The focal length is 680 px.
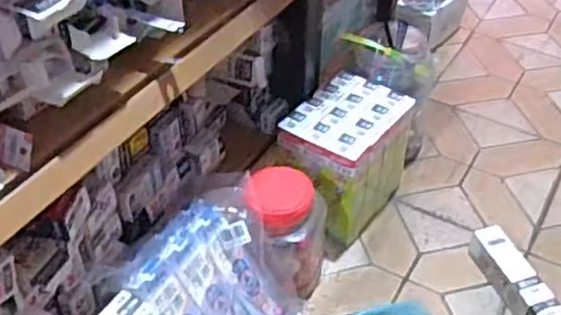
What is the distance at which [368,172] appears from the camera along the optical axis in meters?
1.00

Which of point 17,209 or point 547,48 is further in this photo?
point 547,48

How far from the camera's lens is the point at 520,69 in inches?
54.99

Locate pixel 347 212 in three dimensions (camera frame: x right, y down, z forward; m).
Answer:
(0.100, 0.081, 1.012)

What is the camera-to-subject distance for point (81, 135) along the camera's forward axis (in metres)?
0.67

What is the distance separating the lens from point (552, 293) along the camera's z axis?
0.94m

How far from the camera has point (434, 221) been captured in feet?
3.51

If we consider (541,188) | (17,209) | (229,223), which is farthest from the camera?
(541,188)

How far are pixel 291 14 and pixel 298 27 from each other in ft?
0.06

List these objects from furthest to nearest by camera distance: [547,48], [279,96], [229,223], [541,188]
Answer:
[547,48] > [541,188] > [279,96] > [229,223]

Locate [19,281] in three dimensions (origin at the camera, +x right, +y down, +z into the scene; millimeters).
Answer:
(-260, 124, 695)

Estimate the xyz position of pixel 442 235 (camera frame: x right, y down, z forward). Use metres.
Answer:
(0.252, 0.121, 1.049)

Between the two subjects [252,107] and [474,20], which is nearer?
[252,107]

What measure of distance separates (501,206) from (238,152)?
1.447ft

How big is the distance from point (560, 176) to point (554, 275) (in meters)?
0.23

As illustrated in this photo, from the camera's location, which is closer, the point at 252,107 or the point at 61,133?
the point at 61,133

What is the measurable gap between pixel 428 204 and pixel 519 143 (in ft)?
0.85

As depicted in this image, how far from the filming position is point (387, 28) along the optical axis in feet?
3.71

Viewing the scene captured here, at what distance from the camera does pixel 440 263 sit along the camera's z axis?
3.339ft

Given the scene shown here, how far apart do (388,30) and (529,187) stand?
356 mm

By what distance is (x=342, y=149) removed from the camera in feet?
3.10

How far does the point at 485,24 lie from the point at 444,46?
5.07 inches

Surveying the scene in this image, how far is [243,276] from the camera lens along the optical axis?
0.90 meters
